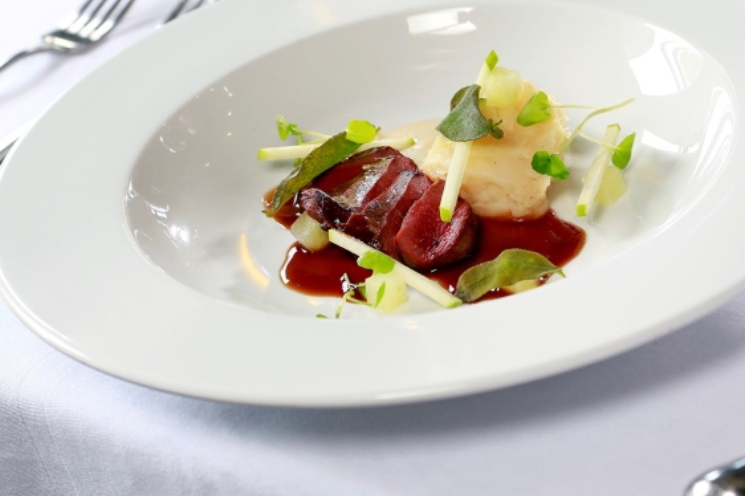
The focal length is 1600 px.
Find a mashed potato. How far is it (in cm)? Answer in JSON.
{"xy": [504, 163], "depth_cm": 47.1}
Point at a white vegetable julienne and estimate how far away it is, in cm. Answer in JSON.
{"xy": [459, 165], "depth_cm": 46.7}
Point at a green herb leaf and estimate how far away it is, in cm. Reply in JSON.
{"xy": [503, 273], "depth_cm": 43.5}
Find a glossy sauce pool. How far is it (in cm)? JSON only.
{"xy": [489, 246], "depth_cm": 47.4}
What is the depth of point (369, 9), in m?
0.554
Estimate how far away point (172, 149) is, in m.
0.522
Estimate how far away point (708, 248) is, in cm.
39.9
